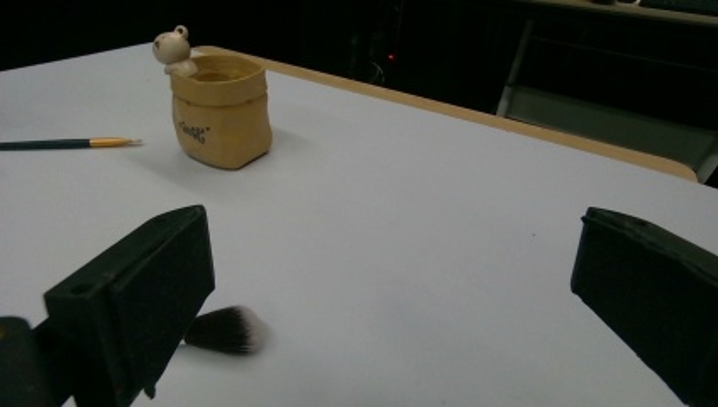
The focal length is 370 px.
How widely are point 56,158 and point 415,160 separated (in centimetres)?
31.8

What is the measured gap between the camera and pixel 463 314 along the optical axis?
20.6 centimetres

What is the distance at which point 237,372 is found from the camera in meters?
0.172

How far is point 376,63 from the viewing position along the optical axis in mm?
1994

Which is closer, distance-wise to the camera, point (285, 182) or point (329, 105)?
point (285, 182)

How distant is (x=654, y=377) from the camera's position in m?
0.180

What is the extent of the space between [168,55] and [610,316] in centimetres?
31.2

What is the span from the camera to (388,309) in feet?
0.676

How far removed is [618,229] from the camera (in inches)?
2.98

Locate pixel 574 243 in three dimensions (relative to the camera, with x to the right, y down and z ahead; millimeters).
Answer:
(154, 28, 261)

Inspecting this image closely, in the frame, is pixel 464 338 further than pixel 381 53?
No

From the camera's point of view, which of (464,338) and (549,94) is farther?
(549,94)

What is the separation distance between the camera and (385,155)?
355 mm

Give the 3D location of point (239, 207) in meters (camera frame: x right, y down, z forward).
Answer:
(-0.088, 0.003, 0.275)

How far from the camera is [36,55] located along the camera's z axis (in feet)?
3.350

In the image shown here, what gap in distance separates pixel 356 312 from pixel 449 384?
2.33 inches

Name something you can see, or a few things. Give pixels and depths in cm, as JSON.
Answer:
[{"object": "bristles", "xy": [227, 329], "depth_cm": 17.3}]

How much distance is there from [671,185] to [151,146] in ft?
1.584
